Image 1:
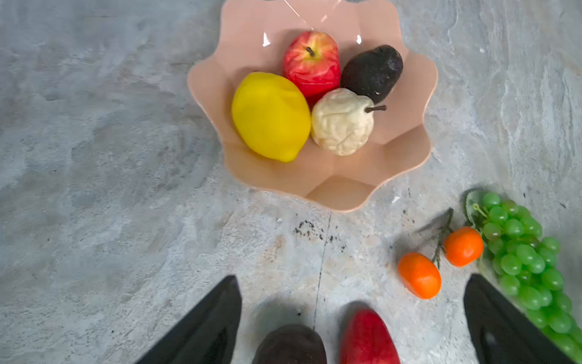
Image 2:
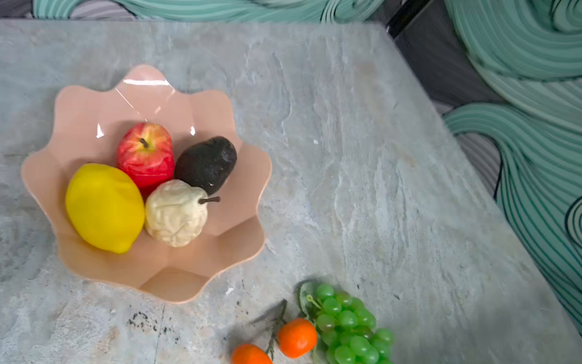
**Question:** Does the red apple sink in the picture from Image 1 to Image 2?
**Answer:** yes

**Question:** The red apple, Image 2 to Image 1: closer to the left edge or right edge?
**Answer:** right edge

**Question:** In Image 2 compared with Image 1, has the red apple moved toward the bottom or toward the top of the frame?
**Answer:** toward the bottom

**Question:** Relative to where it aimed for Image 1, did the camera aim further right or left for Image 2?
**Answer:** right

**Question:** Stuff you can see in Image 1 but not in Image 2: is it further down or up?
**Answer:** down

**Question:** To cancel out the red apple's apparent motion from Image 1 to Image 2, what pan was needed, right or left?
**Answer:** left

